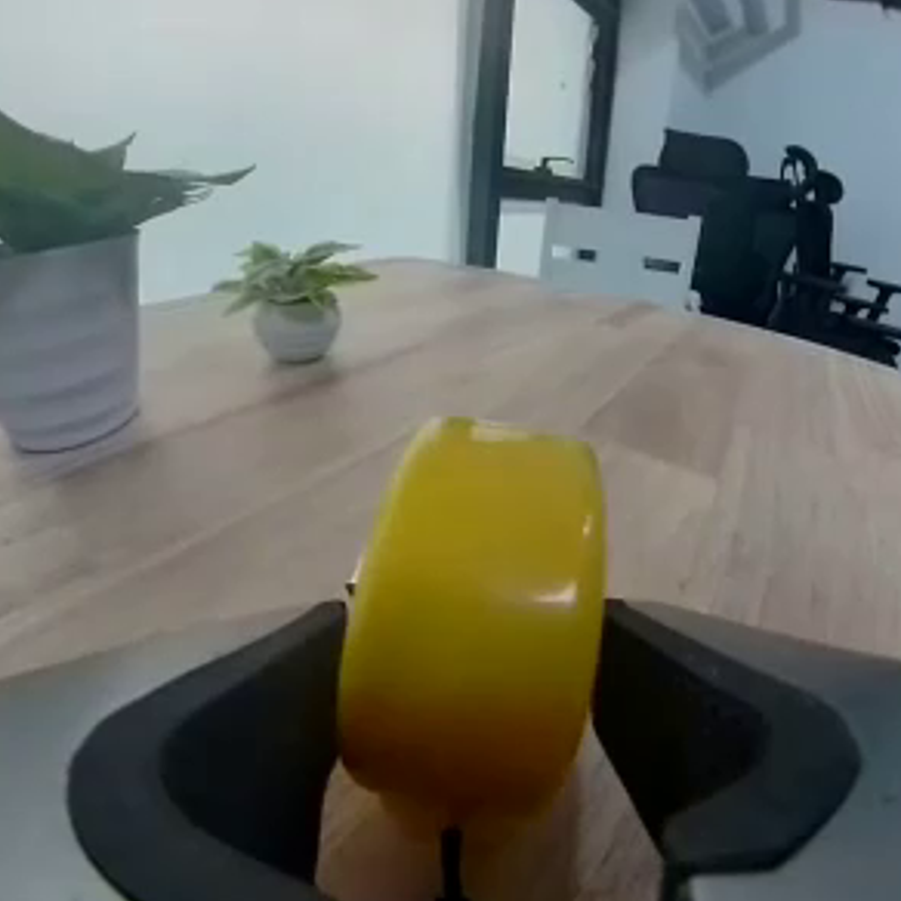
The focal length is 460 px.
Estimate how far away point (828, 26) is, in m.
1.696
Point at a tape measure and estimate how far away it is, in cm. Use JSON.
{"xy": [476, 615], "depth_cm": 6.3}
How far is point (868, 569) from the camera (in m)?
0.145
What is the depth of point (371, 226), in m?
1.120
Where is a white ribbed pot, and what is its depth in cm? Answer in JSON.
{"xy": [300, 334], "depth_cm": 28.9}
